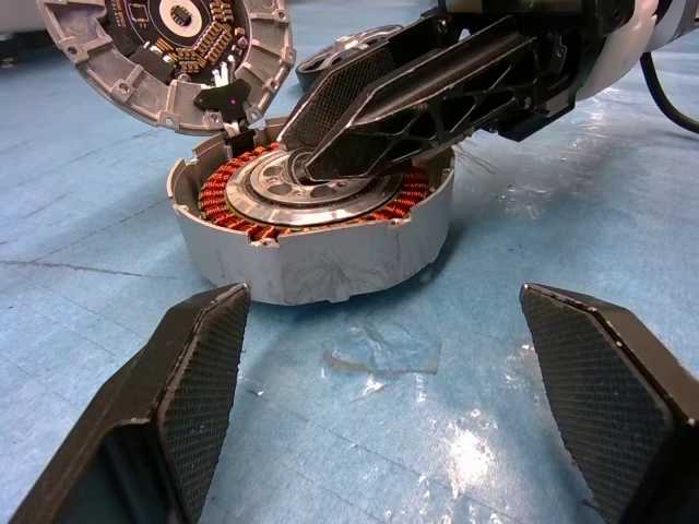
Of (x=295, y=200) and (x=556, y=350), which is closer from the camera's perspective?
(x=556, y=350)

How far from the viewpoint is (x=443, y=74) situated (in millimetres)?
118

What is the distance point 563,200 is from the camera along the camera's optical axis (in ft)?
0.591

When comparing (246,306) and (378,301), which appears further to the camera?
(378,301)

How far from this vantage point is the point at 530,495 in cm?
9.0

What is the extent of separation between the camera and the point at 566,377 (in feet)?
0.284

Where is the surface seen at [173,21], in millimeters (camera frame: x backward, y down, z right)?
(-158, -93, -67)

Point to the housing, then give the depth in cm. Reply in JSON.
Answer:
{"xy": [317, 257], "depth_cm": 11.4}

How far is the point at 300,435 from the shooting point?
0.102 m

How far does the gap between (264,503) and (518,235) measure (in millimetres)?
125

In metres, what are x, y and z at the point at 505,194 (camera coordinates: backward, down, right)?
(-0.186, -0.032, 0.067)

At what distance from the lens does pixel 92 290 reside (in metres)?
0.149

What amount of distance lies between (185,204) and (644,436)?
132mm

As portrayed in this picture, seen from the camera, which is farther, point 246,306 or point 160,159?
point 160,159

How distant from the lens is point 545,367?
0.315 ft

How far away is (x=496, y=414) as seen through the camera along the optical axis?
105 millimetres

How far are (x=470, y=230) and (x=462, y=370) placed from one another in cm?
6.7

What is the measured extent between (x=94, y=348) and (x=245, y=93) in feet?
0.354
